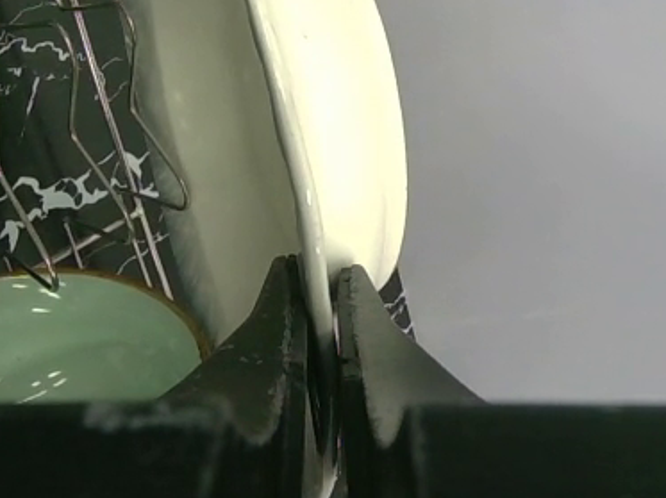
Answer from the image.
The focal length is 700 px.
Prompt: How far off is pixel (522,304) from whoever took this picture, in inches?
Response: 21.0 inches.

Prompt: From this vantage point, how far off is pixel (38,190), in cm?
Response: 31.4 centimetres.

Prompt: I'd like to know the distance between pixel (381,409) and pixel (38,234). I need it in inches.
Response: 11.0 inches.

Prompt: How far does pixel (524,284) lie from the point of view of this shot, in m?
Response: 0.523 metres.

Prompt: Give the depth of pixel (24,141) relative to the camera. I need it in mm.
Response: 306 millimetres.

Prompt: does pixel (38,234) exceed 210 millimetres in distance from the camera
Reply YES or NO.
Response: YES.

